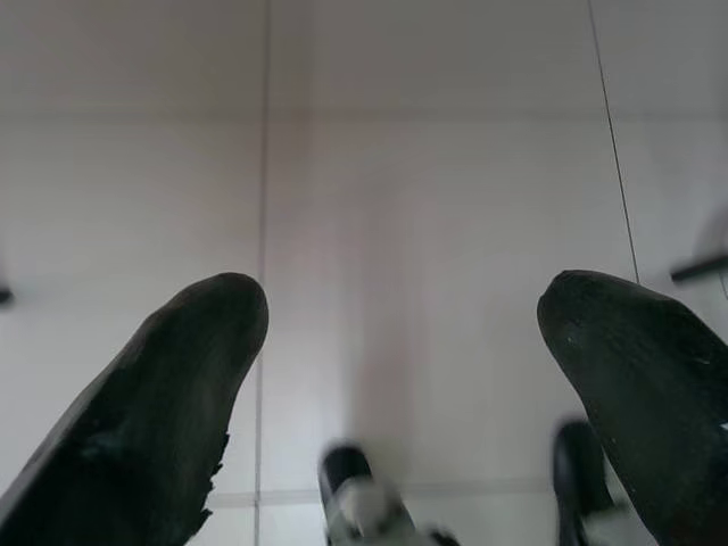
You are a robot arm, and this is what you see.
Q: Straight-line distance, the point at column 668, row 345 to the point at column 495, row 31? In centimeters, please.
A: 95.3 cm
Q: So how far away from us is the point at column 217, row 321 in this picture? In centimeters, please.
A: 8.1 cm
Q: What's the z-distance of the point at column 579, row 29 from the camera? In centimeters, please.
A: 87.9 cm
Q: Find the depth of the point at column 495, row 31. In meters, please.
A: 0.874 m
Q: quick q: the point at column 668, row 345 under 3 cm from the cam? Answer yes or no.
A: no
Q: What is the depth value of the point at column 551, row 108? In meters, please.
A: 0.844 m
